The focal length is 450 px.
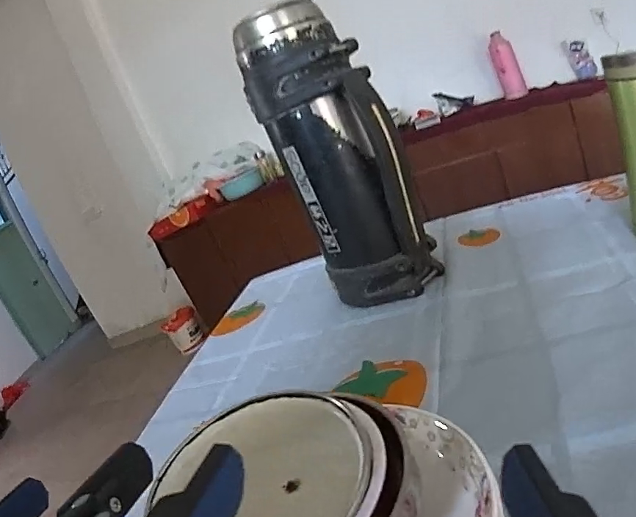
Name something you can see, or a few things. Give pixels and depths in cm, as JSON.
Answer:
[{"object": "floral bowl", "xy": [455, 494], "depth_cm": 18.4}, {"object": "metal bowl", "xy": [294, 450], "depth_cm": 18.3}]

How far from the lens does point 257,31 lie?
400 millimetres

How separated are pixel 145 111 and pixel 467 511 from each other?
314.2 cm

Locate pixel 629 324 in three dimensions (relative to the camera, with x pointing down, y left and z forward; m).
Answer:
(0.041, -0.227, 0.270)

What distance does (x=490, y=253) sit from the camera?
47.2 cm

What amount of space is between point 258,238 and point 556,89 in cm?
175.4

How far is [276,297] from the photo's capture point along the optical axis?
0.631 m

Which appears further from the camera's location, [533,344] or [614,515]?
[533,344]

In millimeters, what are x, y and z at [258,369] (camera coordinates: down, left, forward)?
(115, 63, 460)

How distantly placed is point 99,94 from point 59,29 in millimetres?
721

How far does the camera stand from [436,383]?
1.029ft

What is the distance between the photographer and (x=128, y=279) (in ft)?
11.220

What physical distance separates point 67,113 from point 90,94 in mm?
315

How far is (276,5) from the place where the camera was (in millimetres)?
392

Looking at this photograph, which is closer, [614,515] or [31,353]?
[614,515]

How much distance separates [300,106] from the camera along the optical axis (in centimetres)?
41.2

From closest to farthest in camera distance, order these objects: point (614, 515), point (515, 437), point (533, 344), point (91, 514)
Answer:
1. point (91, 514)
2. point (614, 515)
3. point (515, 437)
4. point (533, 344)

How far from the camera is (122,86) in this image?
2.754 meters
